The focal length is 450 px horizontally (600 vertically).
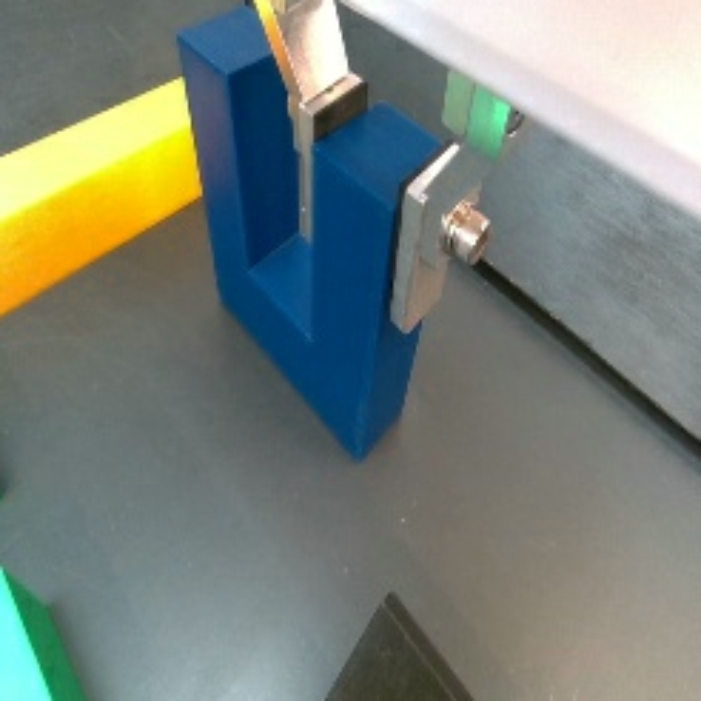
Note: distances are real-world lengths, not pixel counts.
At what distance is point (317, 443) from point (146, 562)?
0.075 meters

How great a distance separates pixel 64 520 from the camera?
0.169 metres

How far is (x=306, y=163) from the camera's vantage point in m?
0.146

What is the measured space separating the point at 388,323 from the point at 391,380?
3.5 cm

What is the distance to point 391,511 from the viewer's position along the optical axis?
0.594 ft

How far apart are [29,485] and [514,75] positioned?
0.657 ft

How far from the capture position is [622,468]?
198mm

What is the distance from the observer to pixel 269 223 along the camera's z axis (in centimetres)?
20.6

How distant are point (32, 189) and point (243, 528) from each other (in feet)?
0.515

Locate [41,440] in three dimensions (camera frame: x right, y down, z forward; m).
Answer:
(-0.131, 0.028, 0.185)

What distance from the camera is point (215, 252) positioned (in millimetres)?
230

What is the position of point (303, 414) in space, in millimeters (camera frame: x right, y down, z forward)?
(-21, 22, 200)

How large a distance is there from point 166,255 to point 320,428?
119mm

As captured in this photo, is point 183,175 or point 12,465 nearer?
point 12,465

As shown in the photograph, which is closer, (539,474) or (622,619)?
(622,619)

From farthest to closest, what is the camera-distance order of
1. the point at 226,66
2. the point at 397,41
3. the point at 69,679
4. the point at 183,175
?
the point at 397,41 → the point at 183,175 → the point at 226,66 → the point at 69,679

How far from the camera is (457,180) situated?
11.9 centimetres

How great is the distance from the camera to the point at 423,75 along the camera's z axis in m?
0.269

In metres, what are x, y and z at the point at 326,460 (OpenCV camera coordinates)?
(-0.010, 0.035, 0.190)

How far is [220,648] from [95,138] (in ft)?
0.651

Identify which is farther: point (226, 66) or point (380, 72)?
point (380, 72)

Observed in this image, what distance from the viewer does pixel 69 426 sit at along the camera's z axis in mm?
189

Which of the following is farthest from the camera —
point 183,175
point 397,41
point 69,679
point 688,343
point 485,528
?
point 397,41
